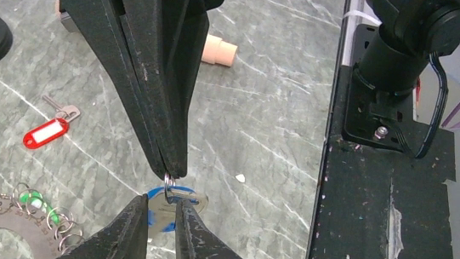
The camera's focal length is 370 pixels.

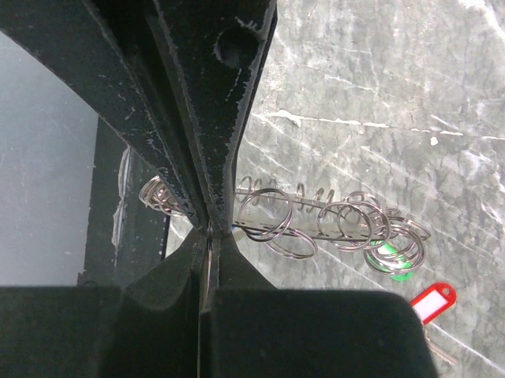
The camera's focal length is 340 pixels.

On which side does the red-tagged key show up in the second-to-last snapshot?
Left.
